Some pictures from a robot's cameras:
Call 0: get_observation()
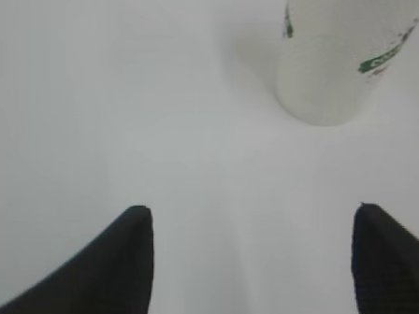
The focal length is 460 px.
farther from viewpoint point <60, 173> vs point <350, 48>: point <60, 173>
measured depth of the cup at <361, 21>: 19.3 centimeters
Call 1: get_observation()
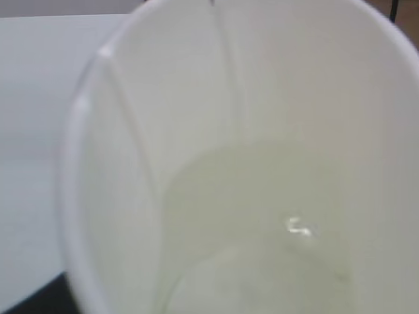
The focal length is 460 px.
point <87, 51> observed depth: 51.8 centimeters
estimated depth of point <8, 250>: 34.5 centimeters
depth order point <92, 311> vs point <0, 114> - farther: point <0, 114>
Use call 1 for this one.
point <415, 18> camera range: 220.4 centimeters
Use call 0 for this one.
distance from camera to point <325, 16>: 20.0 centimeters
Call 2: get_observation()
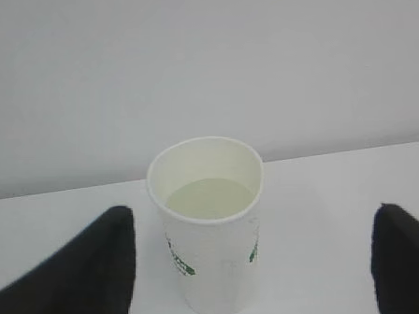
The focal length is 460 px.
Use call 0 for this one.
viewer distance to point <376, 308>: 10.3 centimeters
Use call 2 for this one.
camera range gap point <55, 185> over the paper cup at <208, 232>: 24.4 centimeters
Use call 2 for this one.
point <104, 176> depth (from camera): 52.9 centimeters
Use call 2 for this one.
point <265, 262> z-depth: 39.7 centimeters
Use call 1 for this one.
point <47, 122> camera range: 44.0 centimeters
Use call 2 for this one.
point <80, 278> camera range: 9.1 centimeters
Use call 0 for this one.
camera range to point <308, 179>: 24.9 centimeters
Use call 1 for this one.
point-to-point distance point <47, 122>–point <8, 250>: 13.7 centimeters
